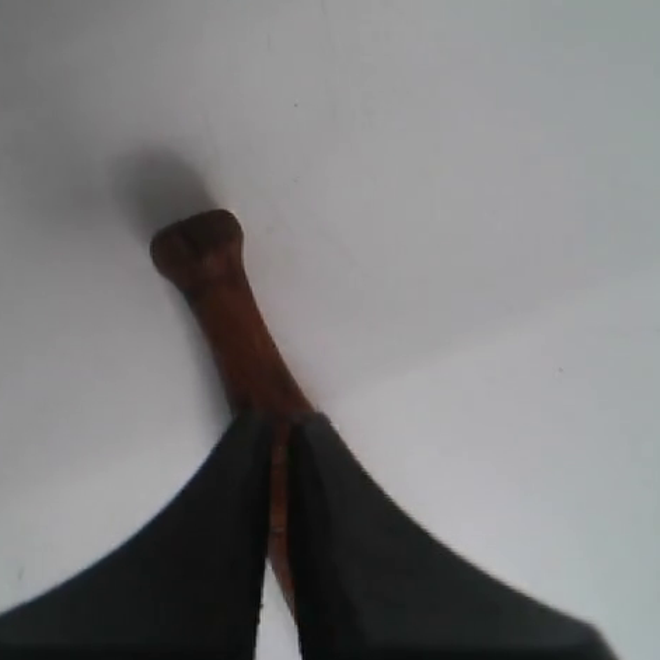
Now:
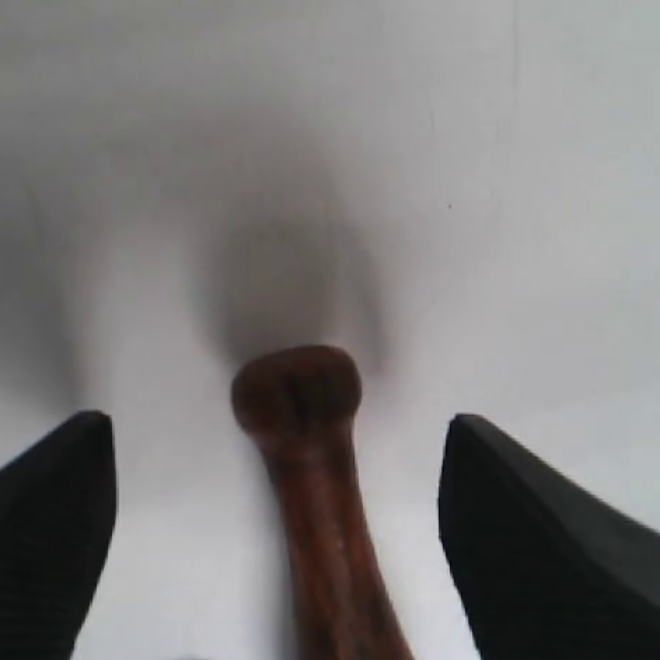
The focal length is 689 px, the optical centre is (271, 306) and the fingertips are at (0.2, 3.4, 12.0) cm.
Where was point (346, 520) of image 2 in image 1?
[245, 316]
